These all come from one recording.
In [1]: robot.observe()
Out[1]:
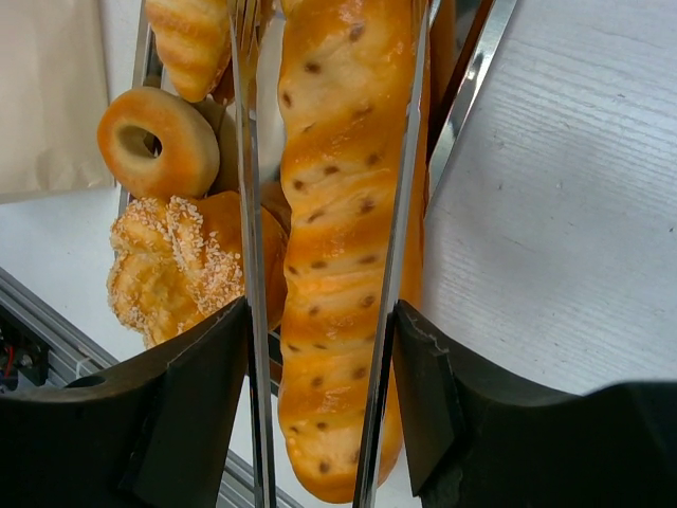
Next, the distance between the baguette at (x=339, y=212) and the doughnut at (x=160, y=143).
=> 16.9 centimeters
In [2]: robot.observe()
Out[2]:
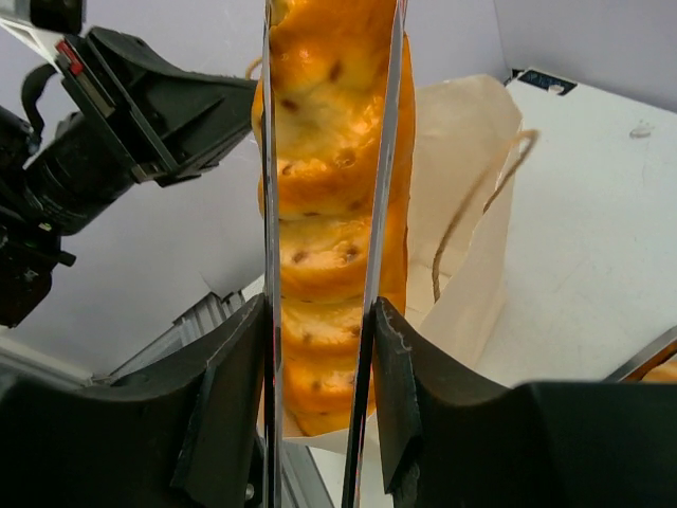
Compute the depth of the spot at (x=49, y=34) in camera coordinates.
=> 25.1 centimeters
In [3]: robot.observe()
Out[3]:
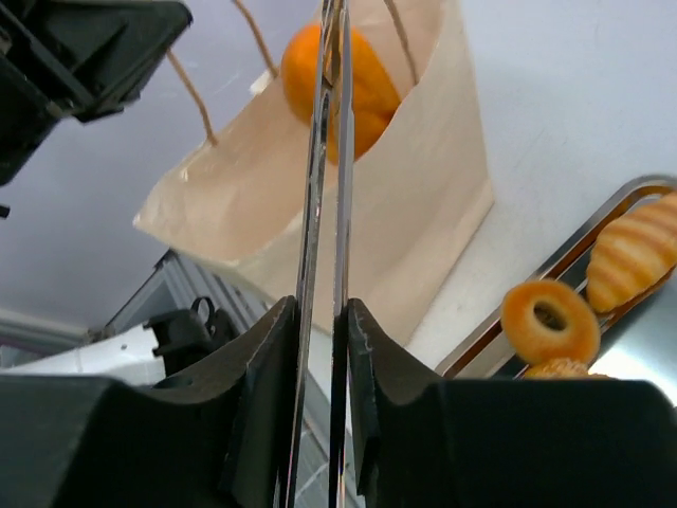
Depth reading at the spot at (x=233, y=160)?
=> 32.6 centimeters
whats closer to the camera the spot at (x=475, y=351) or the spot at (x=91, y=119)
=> the spot at (x=91, y=119)
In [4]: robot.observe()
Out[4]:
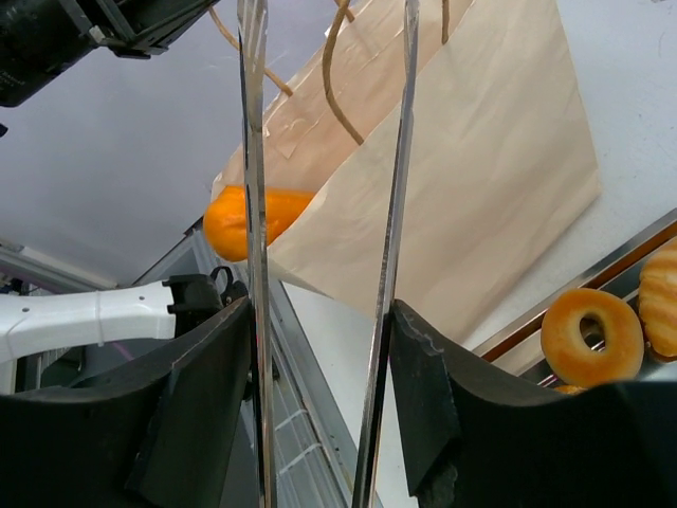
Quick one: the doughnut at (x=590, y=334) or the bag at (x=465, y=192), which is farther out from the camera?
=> the doughnut
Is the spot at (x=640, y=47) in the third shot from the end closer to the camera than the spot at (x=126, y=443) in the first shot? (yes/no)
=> no
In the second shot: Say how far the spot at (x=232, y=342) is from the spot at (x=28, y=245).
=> 28.6 centimeters
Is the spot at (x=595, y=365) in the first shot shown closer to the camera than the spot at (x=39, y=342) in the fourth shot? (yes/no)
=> yes
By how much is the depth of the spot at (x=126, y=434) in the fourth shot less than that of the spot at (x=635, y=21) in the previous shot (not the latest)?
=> 45.6 centimeters
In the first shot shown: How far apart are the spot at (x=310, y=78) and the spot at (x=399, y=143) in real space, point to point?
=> 5.5 centimeters
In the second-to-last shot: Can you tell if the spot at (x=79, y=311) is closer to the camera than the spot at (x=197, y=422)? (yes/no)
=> no
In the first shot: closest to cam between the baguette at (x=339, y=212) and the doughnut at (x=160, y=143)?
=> the baguette
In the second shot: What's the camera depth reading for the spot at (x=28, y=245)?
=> 29.8 centimeters
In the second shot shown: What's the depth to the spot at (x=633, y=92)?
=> 63.9 centimeters
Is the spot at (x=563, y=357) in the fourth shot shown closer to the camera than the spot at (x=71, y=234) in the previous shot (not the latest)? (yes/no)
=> yes
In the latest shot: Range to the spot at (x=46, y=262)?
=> 75.0 centimeters
